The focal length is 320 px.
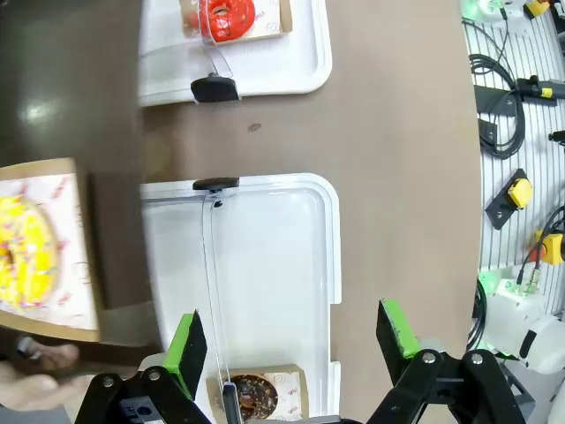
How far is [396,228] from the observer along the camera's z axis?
44.5 cm

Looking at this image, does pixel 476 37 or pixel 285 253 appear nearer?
pixel 285 253

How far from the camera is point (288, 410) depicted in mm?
460

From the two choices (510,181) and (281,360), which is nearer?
(281,360)

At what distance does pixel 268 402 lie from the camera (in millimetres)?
428

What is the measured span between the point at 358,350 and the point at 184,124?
1.387 ft

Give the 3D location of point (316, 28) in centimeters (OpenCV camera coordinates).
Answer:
(4.7, -25.4, 38.1)

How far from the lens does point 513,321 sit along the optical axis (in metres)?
0.517

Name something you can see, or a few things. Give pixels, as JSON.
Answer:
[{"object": "yellow donut", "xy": [22, 252]}]

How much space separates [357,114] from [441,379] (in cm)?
39.3

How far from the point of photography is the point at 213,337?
1.446 feet

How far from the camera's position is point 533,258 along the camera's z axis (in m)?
0.592

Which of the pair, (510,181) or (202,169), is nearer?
(202,169)

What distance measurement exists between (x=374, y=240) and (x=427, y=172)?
0.130 m

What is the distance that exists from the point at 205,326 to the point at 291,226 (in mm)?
192

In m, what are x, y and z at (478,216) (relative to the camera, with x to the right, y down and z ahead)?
(0.319, 0.001, 0.453)

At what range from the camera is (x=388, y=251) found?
0.448m

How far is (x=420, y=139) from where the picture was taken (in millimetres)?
432
